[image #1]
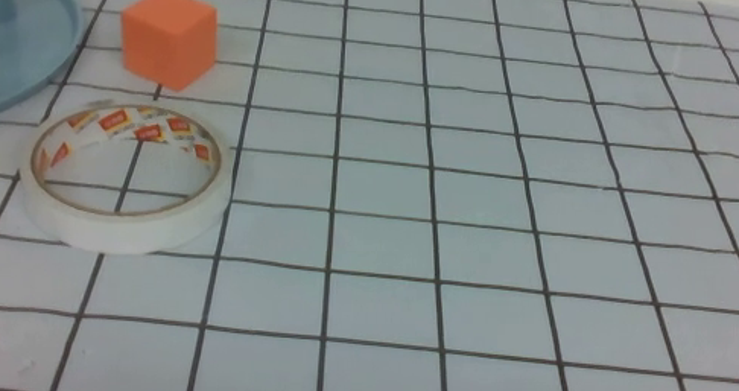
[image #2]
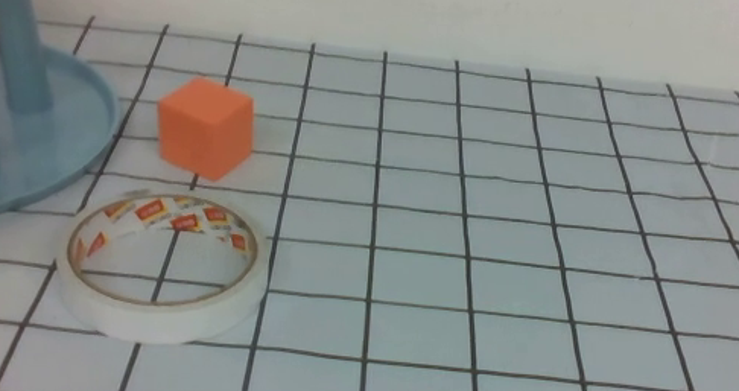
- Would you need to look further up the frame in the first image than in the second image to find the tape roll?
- yes
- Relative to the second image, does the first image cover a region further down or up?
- down
